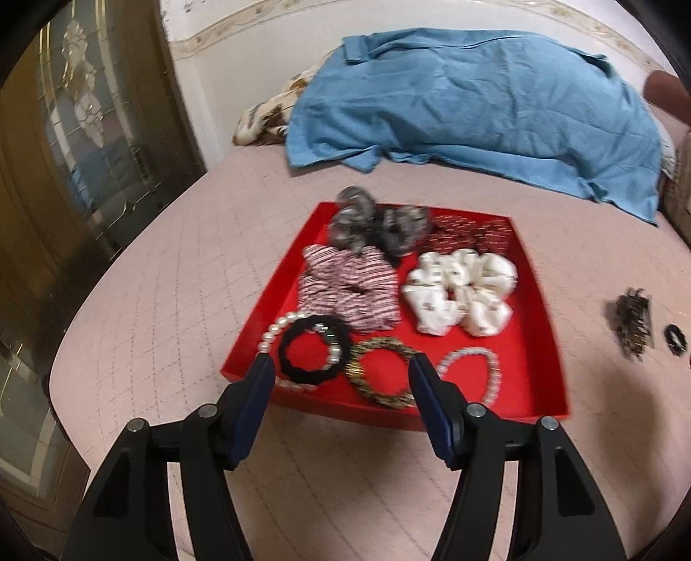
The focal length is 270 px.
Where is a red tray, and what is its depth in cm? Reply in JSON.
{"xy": [534, 390], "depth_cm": 15.1}
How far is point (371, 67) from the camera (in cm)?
51.4
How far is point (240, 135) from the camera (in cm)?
66.8
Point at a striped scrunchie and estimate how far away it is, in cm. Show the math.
Position in the image: (356, 289)
Edge pixels: (298, 287), (397, 291)
Span in pixels = √((397 − 298)² + (291 − 287)²) = 99 px
Physical span ≈ 8.3 cm
Distance from the camera = focal length × physical span / span in pixels = 270 × 8.3 / 99 = 22.6 cm
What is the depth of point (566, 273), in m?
0.233
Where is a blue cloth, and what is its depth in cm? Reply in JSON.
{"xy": [521, 106], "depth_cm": 34.0}
